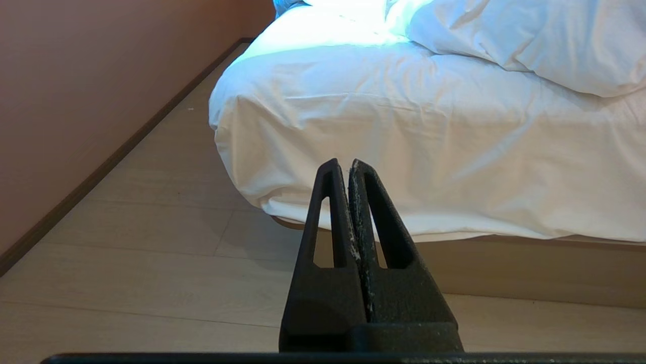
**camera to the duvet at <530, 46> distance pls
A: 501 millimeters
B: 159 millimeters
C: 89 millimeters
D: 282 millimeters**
A

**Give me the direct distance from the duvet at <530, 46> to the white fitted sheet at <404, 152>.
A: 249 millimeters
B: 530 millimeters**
A

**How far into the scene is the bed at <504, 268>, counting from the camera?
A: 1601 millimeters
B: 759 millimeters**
B

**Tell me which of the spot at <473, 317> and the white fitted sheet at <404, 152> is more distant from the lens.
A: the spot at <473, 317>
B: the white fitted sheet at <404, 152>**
A

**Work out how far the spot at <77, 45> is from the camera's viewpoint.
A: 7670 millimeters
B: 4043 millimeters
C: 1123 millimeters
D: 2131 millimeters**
C

